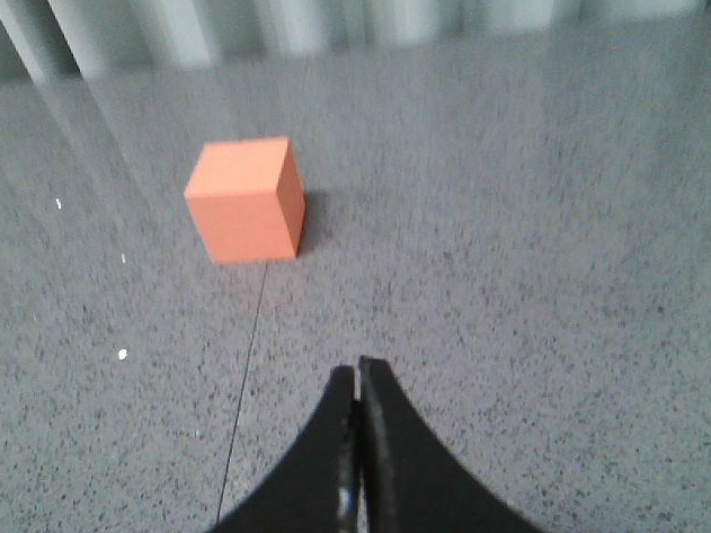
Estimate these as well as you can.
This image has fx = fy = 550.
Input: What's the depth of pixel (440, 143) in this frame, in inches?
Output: 18 inches
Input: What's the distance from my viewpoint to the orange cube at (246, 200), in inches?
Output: 14 inches
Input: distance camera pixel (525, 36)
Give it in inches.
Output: 24 inches
